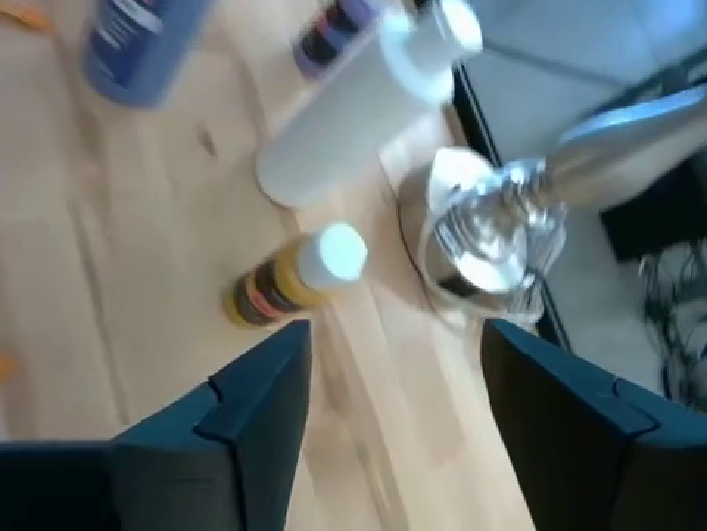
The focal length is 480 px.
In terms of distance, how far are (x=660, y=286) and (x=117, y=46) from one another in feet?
9.940

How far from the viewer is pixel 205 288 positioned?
10.86 inches

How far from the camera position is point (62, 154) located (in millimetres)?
252

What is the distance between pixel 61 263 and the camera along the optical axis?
9.30 inches

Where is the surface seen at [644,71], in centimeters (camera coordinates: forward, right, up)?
(362.9, 225.5, 150.1)

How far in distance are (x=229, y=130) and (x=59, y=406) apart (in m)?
0.189

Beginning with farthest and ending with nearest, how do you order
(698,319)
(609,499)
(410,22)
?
(698,319)
(410,22)
(609,499)

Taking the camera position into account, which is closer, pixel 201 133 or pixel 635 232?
pixel 201 133

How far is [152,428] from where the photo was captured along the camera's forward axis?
0.061 meters

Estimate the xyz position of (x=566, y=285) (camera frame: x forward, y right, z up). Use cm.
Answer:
(214.1, 96.0, -8.9)

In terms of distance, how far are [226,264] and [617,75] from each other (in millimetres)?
3860

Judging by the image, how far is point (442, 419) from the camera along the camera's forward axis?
0.351 metres

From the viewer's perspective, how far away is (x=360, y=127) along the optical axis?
0.248m

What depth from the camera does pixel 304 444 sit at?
28.3 cm

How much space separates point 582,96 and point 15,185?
10.756 ft

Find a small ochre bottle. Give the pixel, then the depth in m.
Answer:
(289, 282), 0.225 m

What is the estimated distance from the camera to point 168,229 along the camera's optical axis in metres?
0.273

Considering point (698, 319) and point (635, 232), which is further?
point (698, 319)
